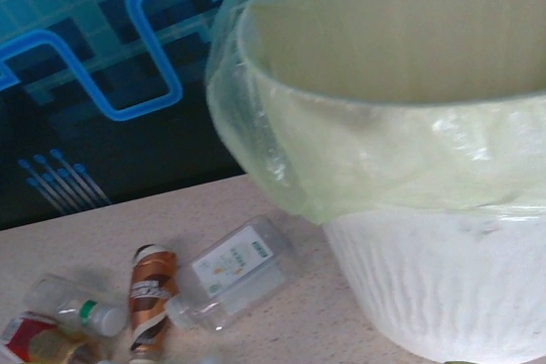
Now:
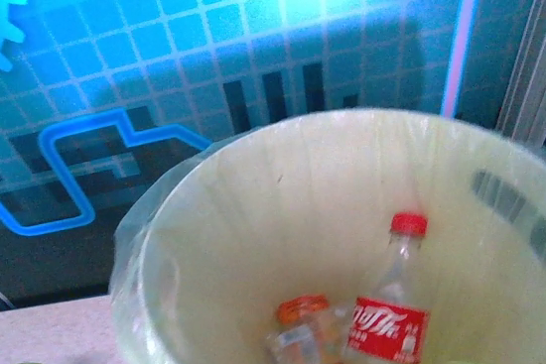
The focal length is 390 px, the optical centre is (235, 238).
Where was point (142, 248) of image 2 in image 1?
[240, 21]
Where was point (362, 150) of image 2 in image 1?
out of view
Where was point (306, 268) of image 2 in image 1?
hidden
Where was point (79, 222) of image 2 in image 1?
[168, 101]
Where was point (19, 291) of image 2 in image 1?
[115, 185]
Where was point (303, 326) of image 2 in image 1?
hidden
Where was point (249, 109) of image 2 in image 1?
out of view
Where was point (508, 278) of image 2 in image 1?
out of view
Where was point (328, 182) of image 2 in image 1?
out of view
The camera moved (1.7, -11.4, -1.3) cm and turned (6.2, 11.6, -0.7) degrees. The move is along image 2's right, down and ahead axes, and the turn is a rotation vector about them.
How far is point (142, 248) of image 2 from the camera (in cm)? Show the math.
In image 1: (240, 21)
Lens distortion: small
Without the rotation = (240, 21) rotated by (-6.2, -11.6, 0.7) degrees = (164, 70)
Parallax in y = 70 - 248 = -178 px
Pixels from centre = 70 - 238 = -168 px
Depth = (focal length * move down - pixels from centre * move ahead) / parallax = (390 * (-11.4) - (-168) * (-1.3)) / (-178) = (-4446 - 218.4) / (-178) = -4664.4 / (-178) = 26.2 cm
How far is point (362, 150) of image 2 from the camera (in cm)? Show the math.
In image 1: out of view, so can't triangulate
Estimated depth: about 33.6 cm
